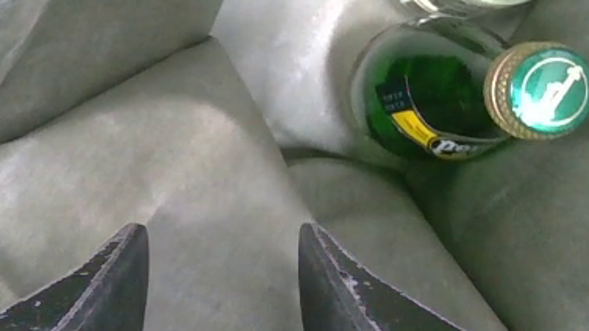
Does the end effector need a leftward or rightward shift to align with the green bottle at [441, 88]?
Right, I think.

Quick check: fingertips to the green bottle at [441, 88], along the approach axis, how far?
Roughly 7.8 centimeters ahead of the tips.

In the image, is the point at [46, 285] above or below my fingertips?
The point at [46, 285] appears below the fingertips in the image.

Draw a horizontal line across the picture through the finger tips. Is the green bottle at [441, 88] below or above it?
In the picture, the green bottle at [441, 88] is above the finger tips.

